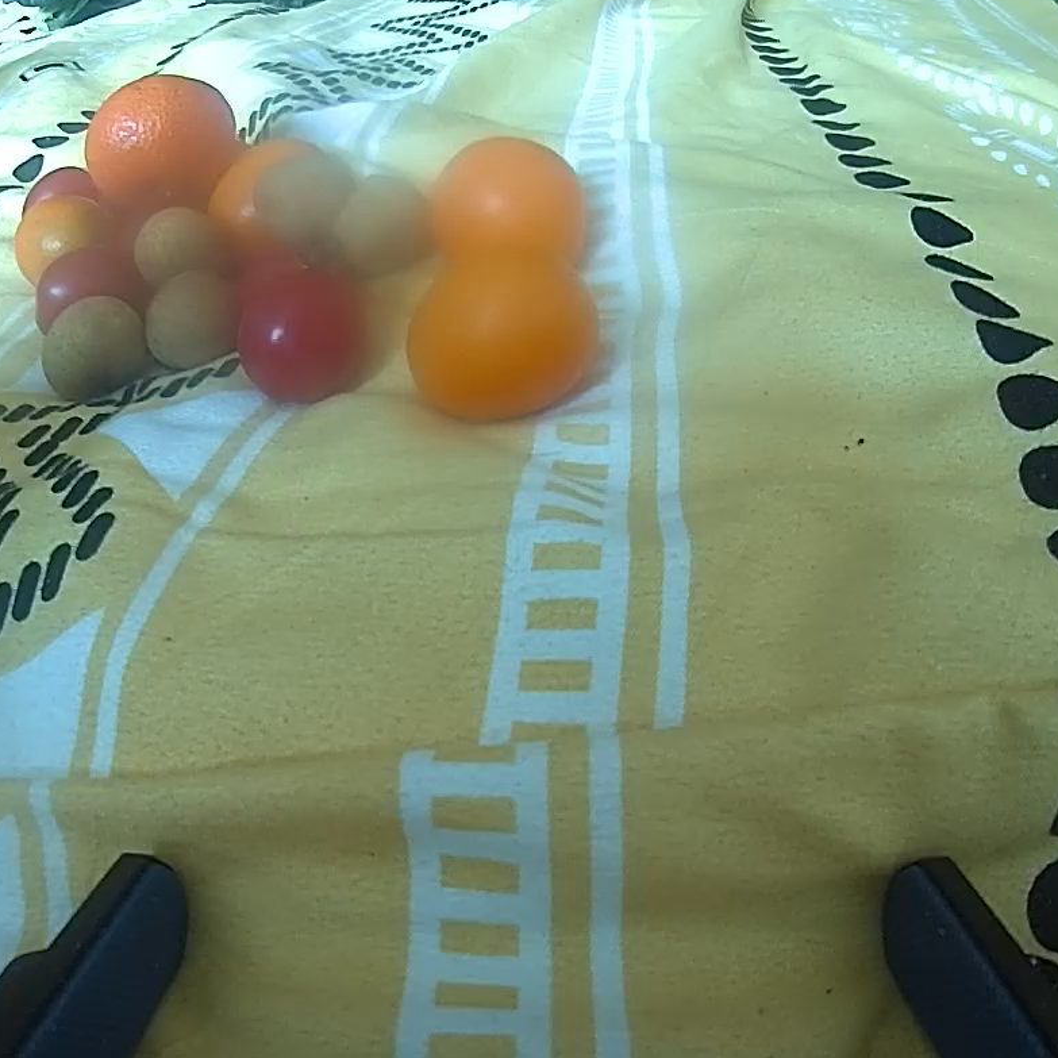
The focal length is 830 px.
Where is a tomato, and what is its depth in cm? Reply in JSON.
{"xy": [303, 324], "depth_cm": 15.3}
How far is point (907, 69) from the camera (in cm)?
27.2
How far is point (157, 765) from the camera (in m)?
0.107
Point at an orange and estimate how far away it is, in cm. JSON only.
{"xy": [506, 330], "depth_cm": 14.0}
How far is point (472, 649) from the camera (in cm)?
11.3
